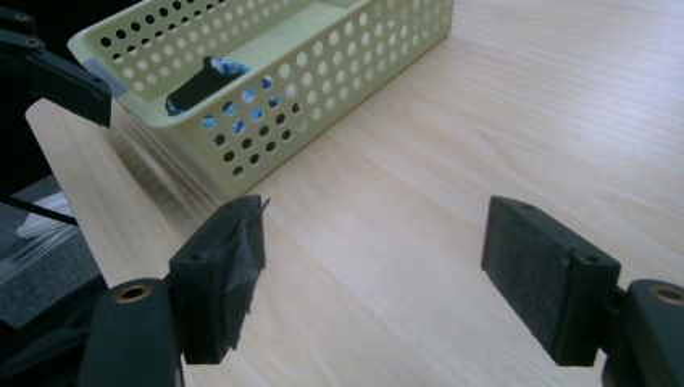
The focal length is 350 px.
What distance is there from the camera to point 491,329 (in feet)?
0.572

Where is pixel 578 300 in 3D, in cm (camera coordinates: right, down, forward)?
(4.7, 2.1, 6.8)

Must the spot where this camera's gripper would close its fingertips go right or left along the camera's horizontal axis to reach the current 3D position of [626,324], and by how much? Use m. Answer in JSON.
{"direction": "right", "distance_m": 0.042}

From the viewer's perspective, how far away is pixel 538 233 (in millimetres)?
78

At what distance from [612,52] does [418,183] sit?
0.661 ft

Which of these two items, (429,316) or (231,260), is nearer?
(231,260)

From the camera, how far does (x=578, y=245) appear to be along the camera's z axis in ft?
0.234

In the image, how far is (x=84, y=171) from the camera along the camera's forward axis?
1.052 feet

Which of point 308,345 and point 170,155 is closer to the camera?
point 308,345

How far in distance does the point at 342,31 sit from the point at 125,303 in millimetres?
225

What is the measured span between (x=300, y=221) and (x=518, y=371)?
14.8 cm

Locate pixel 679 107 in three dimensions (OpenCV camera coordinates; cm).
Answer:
(22.8, -5.8, 23.5)

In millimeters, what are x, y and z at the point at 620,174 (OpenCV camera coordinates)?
(171, -11, 213)

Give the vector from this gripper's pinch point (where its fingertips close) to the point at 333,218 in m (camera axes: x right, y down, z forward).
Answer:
(-0.014, 0.010, 0.122)

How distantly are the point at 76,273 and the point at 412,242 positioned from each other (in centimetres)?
125.2

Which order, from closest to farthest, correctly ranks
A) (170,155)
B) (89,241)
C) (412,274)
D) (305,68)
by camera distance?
(412,274), (305,68), (89,241), (170,155)

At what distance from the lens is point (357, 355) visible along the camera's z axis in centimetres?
17.9

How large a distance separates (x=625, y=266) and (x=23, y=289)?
1.480 m

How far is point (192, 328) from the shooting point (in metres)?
0.069

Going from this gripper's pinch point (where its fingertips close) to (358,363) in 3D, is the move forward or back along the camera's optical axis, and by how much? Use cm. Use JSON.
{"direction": "forward", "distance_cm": 6.4}

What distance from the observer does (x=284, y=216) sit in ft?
0.798

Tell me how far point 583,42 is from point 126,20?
1.319 ft

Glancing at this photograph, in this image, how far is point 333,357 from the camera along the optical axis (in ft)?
0.594

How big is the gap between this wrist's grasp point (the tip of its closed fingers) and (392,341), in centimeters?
9.9

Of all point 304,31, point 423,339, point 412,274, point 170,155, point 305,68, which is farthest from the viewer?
point 304,31

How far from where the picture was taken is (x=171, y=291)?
67mm

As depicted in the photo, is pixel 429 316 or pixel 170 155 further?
pixel 170 155
